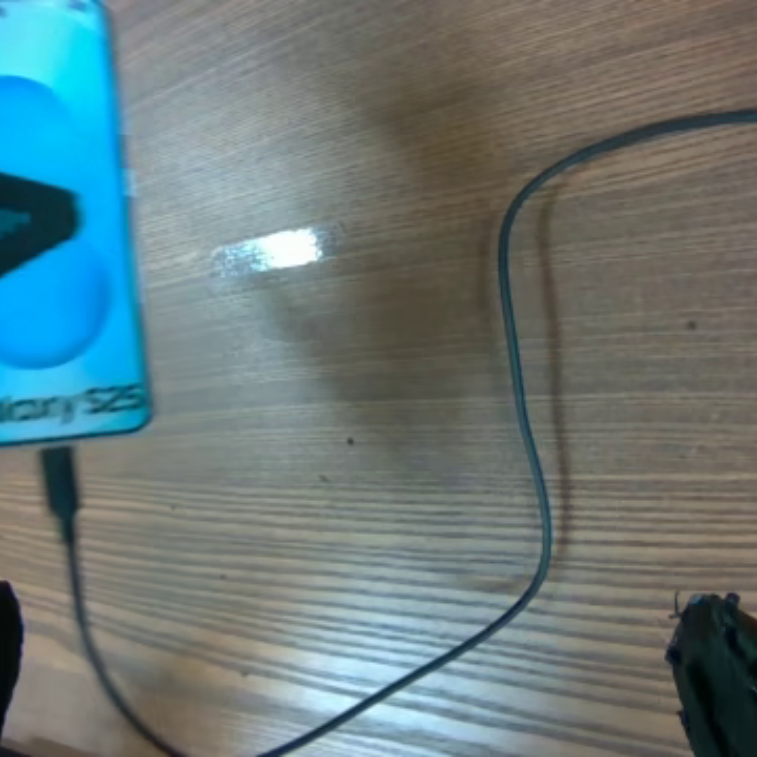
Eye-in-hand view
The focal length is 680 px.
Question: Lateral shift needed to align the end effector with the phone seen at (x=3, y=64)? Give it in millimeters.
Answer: left by 111 millimeters

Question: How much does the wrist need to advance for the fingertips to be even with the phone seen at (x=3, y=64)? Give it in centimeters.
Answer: 16 centimeters

